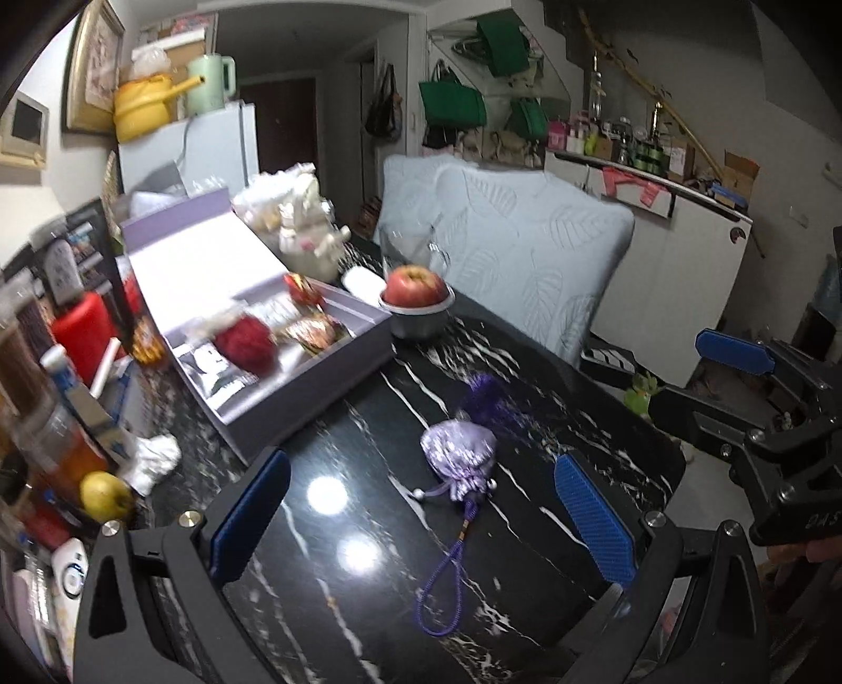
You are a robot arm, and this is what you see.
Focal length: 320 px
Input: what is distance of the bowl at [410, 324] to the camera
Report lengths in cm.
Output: around 39.1 centimetres
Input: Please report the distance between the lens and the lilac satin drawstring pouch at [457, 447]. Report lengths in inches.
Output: around 10.0 inches
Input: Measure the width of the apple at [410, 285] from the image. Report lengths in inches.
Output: around 2.9 inches
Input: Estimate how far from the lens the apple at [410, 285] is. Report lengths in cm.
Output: around 37.7 centimetres
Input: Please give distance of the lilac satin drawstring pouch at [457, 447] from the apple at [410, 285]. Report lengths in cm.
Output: around 20.3 centimetres
